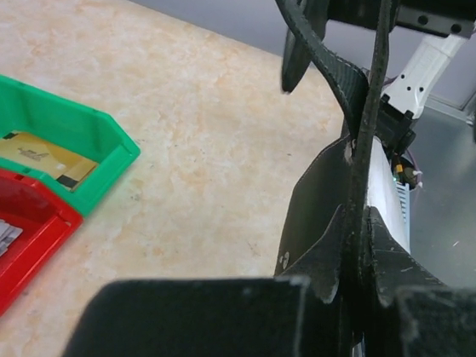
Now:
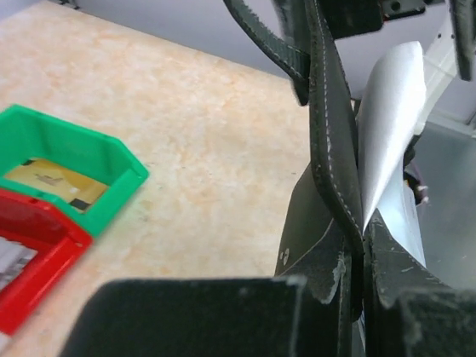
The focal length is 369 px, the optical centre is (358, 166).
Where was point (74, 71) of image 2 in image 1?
[56, 39]
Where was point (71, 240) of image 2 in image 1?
[60, 219]
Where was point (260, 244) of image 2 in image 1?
[255, 226]
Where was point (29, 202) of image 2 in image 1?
[14, 178]
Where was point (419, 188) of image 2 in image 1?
[414, 173]
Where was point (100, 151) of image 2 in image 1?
[88, 126]
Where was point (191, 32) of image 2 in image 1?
[181, 3]
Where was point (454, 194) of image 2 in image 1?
[447, 180]
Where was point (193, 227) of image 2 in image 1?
[187, 208]
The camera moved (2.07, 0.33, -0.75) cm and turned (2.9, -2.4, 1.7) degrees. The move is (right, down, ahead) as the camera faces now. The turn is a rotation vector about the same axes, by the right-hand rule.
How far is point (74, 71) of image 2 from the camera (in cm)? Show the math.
Same point in image 1: (56, 39)
Lens distortion: too large to triangulate
Depth ≈ 66.8 cm
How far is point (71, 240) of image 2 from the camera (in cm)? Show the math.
Same point in image 1: (60, 219)
Lens distortion: small
Corrected for the turn = (60, 219) rotated by (-2.9, 2.4, -1.7) degrees = (84, 245)
Parallax in x = 84 - 71 = 13 px
Pixels from centre = 84 - 358 = -274 px
Depth = (focal length × move right - pixels from centre × move ahead) / parallax = (369 × 2.07 - (-274) × (-0.75)) / 13 = (763.83 - 205.5) / 13 = 558.33 / 13 = 42.9 cm
